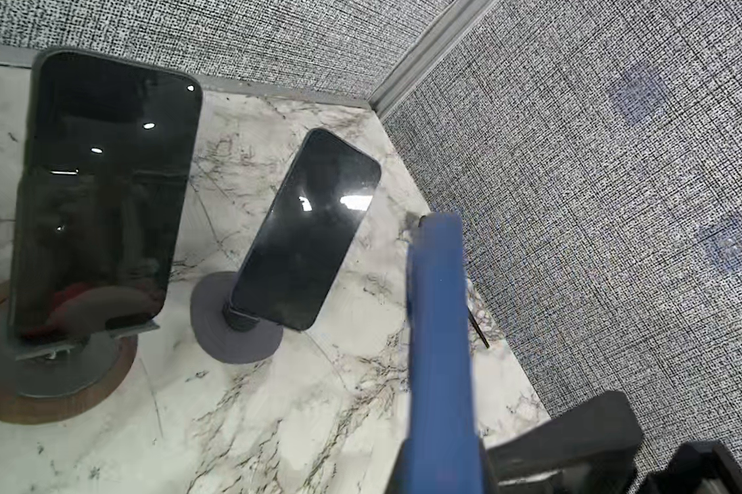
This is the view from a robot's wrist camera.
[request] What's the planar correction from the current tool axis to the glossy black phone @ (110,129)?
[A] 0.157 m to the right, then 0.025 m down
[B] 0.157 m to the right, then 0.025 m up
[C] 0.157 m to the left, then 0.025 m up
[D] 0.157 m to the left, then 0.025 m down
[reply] [C]
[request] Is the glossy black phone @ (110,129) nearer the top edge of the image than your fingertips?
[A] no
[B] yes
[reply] [B]
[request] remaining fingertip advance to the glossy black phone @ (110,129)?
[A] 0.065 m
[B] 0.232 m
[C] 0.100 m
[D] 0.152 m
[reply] [D]
